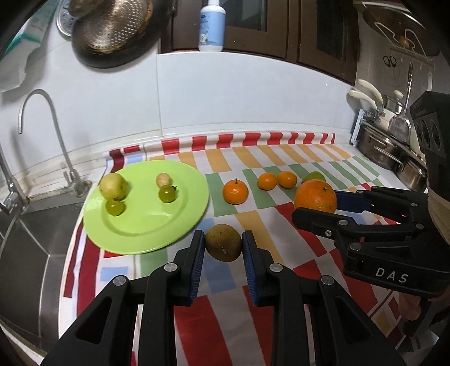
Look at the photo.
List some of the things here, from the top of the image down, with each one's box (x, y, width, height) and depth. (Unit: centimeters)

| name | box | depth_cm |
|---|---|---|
| metal faucet | [18, 89, 70, 108] | 27.6 |
| green plate | [83, 160, 126, 95] | 23.2 |
| green fruit | [301, 171, 25, 13] | 27.7 |
| small beige round fruit | [156, 173, 16, 15] | 28.3 |
| small beige round fruit | [99, 173, 28, 27] | 24.1 |
| green fruit | [158, 185, 18, 18] | 25.7 |
| green fruit | [105, 199, 20, 17] | 22.8 |

